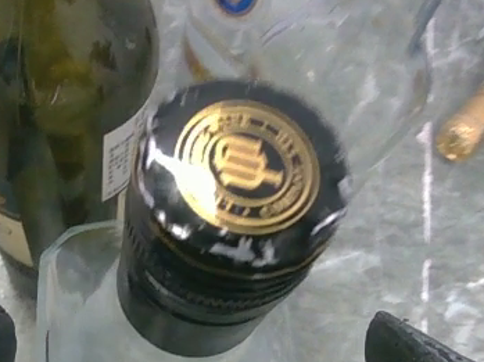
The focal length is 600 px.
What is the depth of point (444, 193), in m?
0.423
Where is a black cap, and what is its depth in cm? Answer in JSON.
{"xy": [237, 194], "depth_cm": 7.4}
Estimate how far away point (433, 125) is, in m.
0.446
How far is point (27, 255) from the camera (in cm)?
27.1
